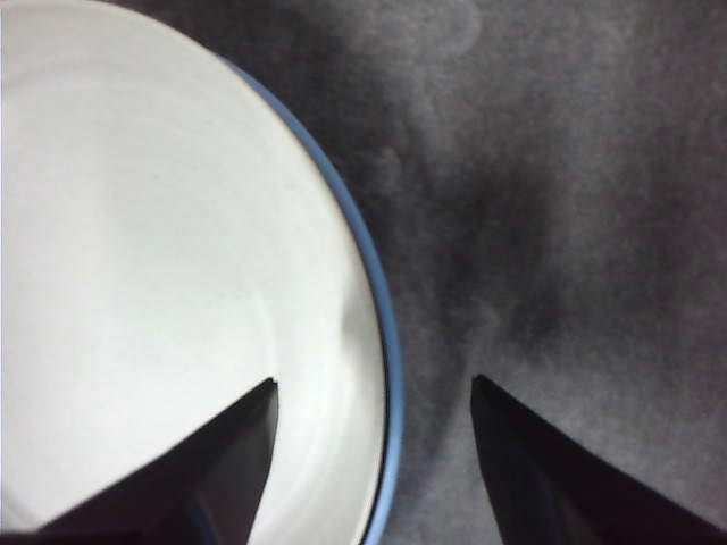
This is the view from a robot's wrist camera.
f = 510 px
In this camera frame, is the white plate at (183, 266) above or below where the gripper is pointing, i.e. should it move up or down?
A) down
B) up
B)
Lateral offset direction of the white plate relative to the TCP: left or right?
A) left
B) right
A)
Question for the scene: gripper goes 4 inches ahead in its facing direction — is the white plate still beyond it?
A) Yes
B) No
B)
